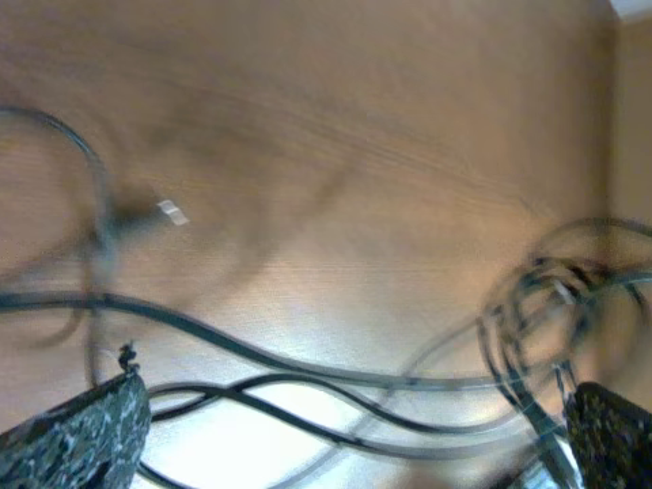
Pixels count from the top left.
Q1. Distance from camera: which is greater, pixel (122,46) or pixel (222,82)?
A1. Pixel (222,82).

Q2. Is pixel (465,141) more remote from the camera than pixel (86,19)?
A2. Yes.

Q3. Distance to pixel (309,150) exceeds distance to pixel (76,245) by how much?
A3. 3.4 in.

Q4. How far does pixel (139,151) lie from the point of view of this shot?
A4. 8.5 in.

